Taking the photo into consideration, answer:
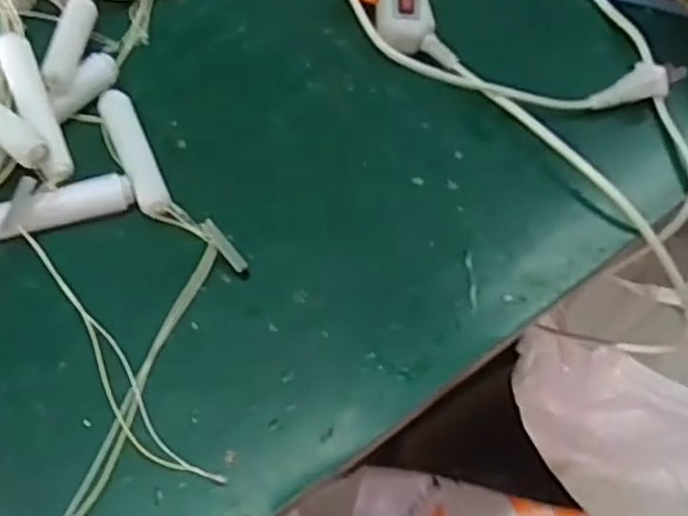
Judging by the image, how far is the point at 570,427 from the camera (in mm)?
664

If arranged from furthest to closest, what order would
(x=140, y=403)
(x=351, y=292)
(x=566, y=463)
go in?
(x=566, y=463) → (x=351, y=292) → (x=140, y=403)

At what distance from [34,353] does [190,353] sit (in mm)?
80

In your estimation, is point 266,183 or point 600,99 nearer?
point 266,183

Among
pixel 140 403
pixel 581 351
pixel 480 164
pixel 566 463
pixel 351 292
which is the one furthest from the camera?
pixel 566 463

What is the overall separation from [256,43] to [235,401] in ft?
0.863

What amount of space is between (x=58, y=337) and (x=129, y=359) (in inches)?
1.59

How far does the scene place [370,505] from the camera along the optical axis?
78.6 centimetres

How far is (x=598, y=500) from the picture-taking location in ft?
2.305

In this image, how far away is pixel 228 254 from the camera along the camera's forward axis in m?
0.402

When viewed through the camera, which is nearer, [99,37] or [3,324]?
[3,324]

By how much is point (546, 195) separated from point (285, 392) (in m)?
0.201

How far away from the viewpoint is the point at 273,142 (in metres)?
0.465

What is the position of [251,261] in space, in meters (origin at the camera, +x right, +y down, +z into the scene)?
(-0.051, 0.002, 0.411)

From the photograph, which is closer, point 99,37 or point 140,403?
point 140,403

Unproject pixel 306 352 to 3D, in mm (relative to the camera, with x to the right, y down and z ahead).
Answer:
(-20, 49, 385)

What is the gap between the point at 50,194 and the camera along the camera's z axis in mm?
393

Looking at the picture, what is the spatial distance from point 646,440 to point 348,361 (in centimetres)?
34.4

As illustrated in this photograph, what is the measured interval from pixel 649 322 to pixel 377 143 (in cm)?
36.1

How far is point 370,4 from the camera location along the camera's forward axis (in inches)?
21.10

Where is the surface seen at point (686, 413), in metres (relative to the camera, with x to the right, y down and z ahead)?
(0.246, 0.116, 0.584)

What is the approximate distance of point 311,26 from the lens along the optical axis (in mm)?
532

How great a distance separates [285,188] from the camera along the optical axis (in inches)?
17.52
